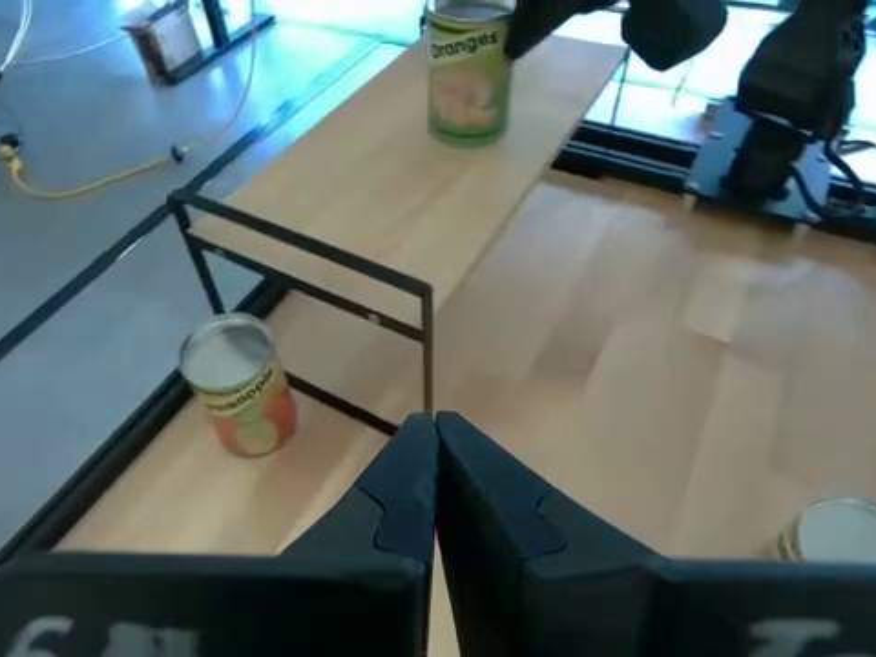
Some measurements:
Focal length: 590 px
Input: in the image, relative to the green-labelled can at (464,79), is the orange-labelled can at (236,385) left or right? Answer in JSON.
Output: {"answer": "left"}
Input: Is the orange-labelled can at (236,385) thinner than 4cm in width? Answer in JSON.
Output: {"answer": false}
Input: Compared to the green-labelled can at (464,79), is the orange-labelled can at (236,385) down or up on screen? Answer in JSON.
Output: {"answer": "down"}
